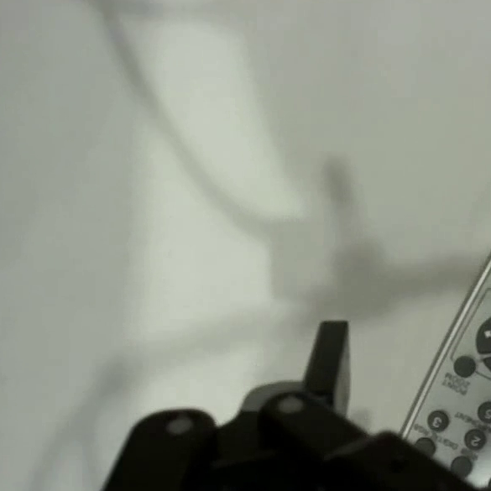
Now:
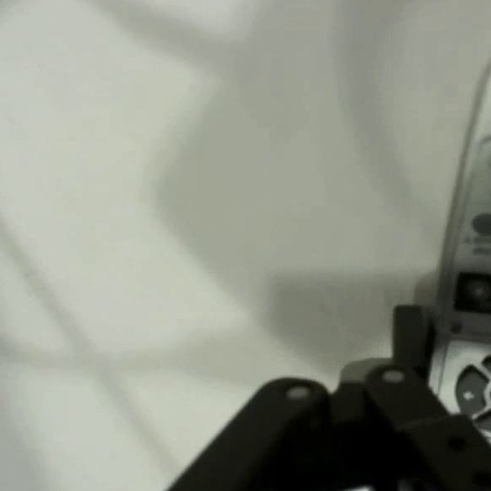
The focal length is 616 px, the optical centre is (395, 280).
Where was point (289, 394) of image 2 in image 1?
on the gripper
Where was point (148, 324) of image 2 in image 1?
[251, 299]
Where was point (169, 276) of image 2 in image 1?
[275, 262]
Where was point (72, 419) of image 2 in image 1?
[172, 377]
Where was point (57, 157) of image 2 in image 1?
[214, 174]
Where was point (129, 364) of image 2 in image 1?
[229, 332]
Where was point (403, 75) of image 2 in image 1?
[457, 134]
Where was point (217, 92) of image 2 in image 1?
[333, 138]
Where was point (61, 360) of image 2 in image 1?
[177, 326]
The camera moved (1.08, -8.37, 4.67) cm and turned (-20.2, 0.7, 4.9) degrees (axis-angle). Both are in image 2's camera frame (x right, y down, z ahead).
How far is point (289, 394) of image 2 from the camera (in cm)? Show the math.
In image 1: it moves with the camera, so can't triangulate
Estimated depth ≈ 11.5 cm
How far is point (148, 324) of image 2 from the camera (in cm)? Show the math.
In image 1: (251, 299)
Lens distortion: small
Corrected for the turn = (251, 299) rotated by (20.2, -0.7, -4.9) degrees = (228, 88)
Shift in y = 88 - 324 = -236 px
Pixels from centre = 88 - 280 = -192 px
Depth = (focal length × move down - pixels from centre × move ahead) / shift = (616 × (-8.37) - (-192) × 4.67) / (-236) = (-5155.92 - (-896.64)) / (-236) = -4259.28 / (-236) = 18.0 cm
